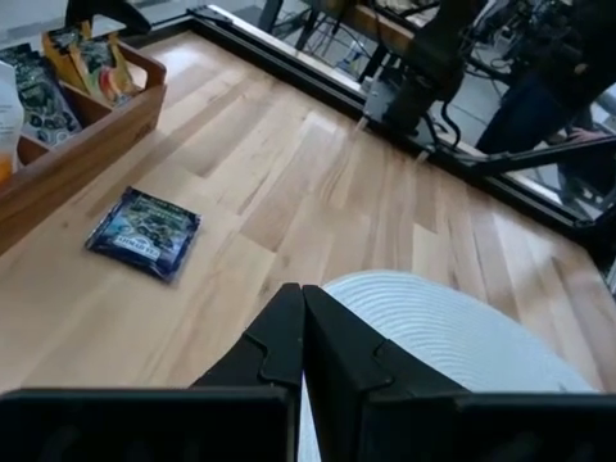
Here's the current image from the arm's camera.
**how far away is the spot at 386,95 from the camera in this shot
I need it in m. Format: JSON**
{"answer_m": 0.728}

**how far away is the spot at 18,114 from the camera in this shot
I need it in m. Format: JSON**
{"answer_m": 0.231}

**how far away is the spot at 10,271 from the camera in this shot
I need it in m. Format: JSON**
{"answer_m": 0.234}

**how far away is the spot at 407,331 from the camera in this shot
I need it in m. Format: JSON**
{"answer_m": 0.359}

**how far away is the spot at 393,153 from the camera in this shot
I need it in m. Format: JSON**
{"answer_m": 0.635}

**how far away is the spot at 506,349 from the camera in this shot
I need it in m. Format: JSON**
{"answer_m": 0.405}

